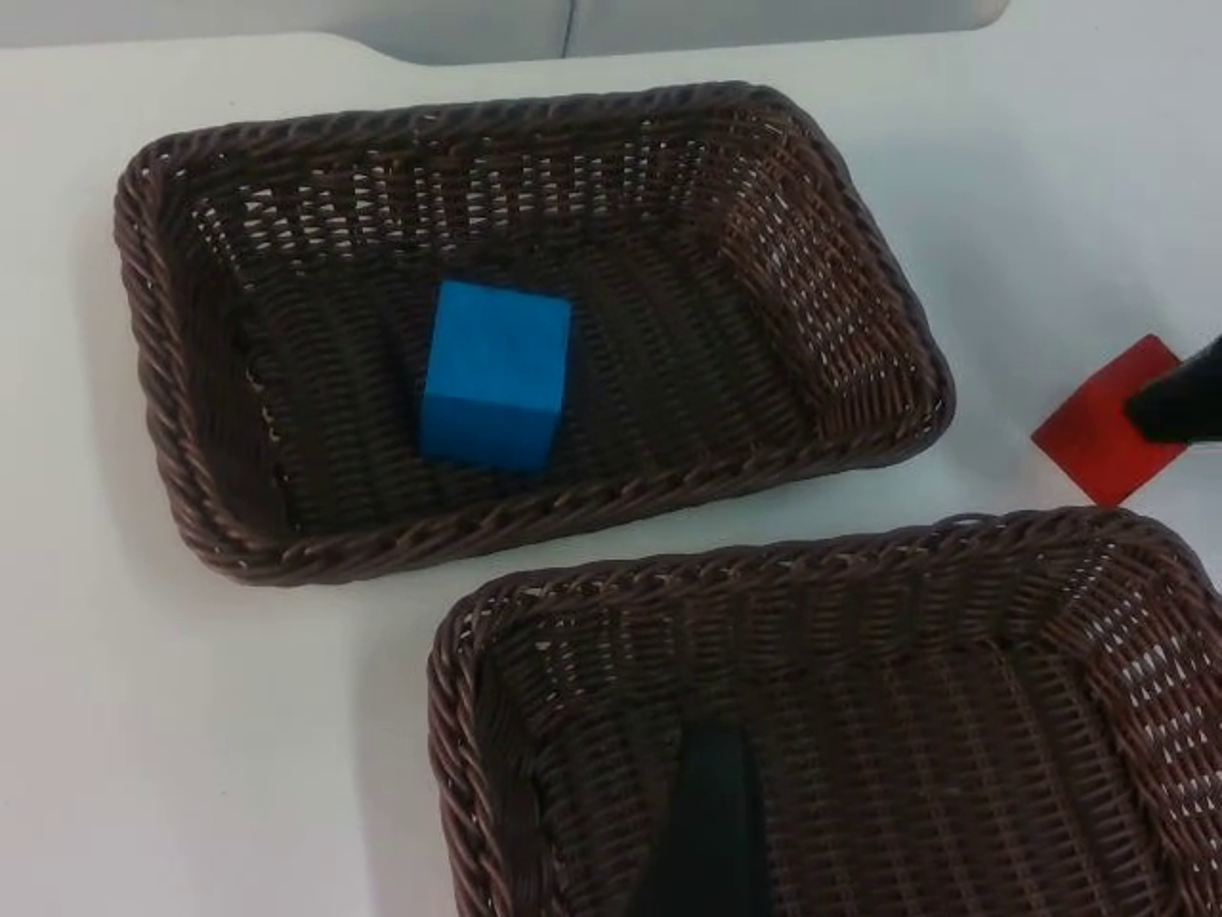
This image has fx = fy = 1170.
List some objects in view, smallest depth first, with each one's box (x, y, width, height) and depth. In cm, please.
blue cube: [420, 281, 151, 191]; 41.7 cm
brown wicker basket: [430, 510, 792, 407]; 45.7 cm
brown wicker basket: [116, 84, 837, 501]; 52.5 cm

